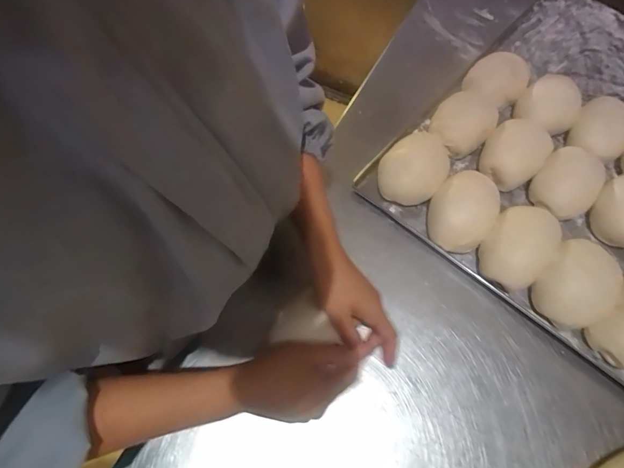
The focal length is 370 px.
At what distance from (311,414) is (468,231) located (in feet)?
0.988

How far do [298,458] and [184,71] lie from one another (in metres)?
0.403

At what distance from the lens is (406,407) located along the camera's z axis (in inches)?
16.79

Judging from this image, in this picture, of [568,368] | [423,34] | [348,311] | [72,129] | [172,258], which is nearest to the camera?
[72,129]

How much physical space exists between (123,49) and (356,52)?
145.2 cm

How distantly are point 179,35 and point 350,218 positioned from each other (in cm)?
36.6

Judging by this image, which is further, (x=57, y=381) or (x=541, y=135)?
(x=541, y=135)

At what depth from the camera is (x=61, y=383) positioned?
10.72 inches

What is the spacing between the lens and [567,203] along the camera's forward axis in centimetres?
50.0

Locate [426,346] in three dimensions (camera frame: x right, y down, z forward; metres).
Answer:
(0.146, 0.142, 0.454)

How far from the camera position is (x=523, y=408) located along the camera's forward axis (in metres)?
0.420

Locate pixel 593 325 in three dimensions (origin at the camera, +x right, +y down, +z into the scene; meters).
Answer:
(0.351, 0.114, 0.435)

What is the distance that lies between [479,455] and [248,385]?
0.275 m

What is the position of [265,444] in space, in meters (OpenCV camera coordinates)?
(-0.052, 0.238, 0.421)

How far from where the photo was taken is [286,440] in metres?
0.422

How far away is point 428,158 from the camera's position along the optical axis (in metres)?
0.523

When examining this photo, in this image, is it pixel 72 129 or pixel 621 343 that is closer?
pixel 72 129

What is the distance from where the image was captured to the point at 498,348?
448mm

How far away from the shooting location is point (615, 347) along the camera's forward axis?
419 millimetres

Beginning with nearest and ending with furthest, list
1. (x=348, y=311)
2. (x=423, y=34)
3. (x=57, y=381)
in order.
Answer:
(x=57, y=381) → (x=348, y=311) → (x=423, y=34)

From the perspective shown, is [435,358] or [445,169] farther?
[445,169]

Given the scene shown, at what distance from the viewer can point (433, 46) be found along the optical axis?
747 mm

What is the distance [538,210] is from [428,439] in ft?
1.104
